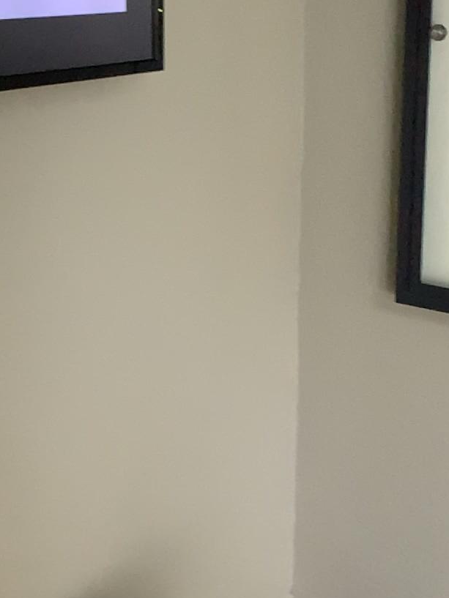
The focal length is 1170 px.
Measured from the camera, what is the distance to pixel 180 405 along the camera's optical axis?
2333 millimetres

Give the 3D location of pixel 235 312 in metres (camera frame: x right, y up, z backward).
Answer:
(0.02, -0.03, -2.44)

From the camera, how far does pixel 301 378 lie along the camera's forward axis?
2625mm

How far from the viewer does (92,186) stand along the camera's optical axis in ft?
6.53

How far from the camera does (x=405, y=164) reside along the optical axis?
2377 mm

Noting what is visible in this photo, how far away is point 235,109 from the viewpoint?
2309 mm

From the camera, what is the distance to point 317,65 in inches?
94.3

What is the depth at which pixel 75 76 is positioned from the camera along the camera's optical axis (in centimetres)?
183

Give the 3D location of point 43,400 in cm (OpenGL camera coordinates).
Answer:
(-30, -17, -200)

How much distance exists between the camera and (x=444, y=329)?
242 cm

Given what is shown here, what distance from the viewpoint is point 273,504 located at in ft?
8.90
